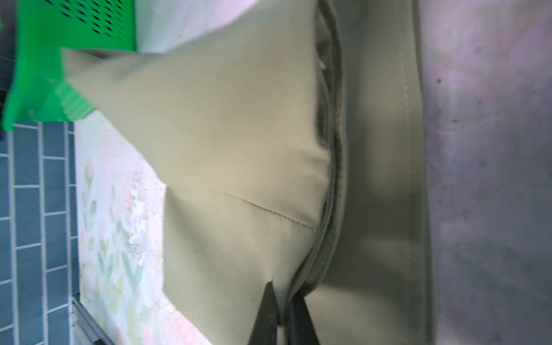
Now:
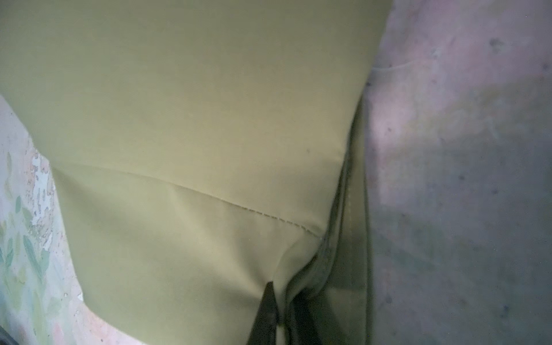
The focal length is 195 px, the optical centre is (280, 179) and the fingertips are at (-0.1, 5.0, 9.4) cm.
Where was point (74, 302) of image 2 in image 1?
[163, 311]
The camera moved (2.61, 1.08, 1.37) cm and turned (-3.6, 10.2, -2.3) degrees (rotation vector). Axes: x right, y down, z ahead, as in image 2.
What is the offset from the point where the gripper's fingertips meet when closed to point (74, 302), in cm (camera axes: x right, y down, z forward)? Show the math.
Same point in image 1: (163, 311)
Lens distortion: small
Corrected for the turn = (163, 311) rotated by (3.6, -10.2, 2.3) degrees = (110, 304)
Shift in x = 110 - 74 = 36 px
Pixels from centre = 110 - 280 = -170 px
Depth = (focal length × move right - pixels from centre × move ahead) / shift = (195 × 2.61 - (-170) × 1.37) / 36 = (508.95 - (-232.9)) / 36 = 741.85 / 36 = 20.6 cm
Right of the camera ≈ -21.9 cm
Down from the camera ≈ 12.1 cm
Offset = (right, down, depth) - fingertips = (-21.9, 12.1, 20.6) - (-0.1, 5.0, 9.4) = (-21.8, 7.1, 11.2) cm
Between the fingers? no
